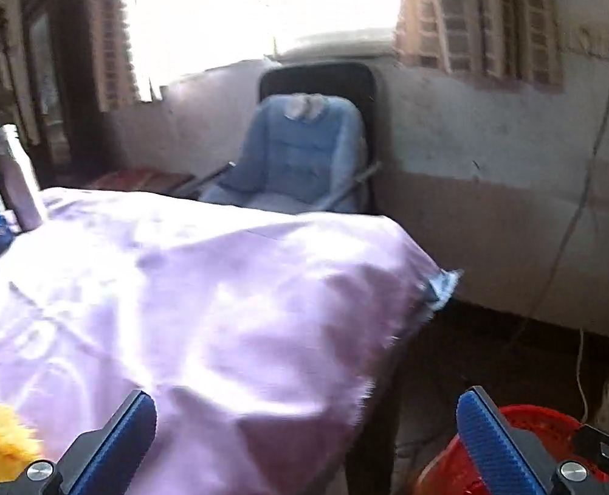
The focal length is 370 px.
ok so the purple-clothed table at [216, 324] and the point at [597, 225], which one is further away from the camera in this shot the point at [597, 225]
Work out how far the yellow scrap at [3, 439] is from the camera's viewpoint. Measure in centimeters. 15.2 cm
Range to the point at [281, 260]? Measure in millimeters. 320 mm
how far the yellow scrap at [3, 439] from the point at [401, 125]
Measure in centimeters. 108.6 cm
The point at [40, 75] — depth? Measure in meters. 1.571 m
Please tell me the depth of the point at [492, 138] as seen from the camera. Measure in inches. 35.1 in
